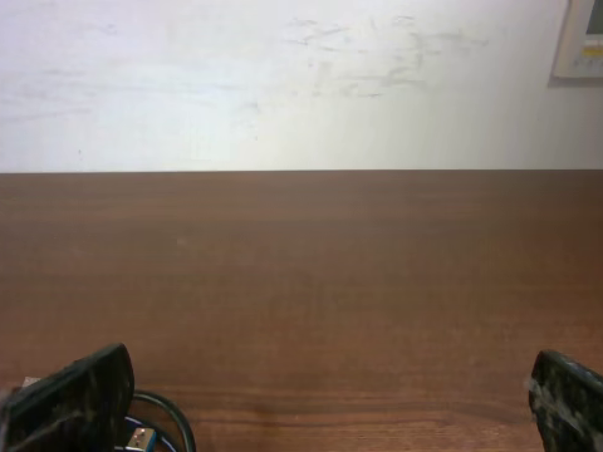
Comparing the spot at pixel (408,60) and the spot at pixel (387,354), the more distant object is the spot at pixel (408,60).
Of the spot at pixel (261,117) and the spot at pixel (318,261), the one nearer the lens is the spot at pixel (318,261).
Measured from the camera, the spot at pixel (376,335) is 33.3 cm away.
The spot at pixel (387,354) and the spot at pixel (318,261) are 13.7 cm apart.
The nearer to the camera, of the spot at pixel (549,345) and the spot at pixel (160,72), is the spot at pixel (549,345).
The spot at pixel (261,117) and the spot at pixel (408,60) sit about 21.9 cm from each other.
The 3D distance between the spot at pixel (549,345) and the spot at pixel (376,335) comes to 14.1 cm.
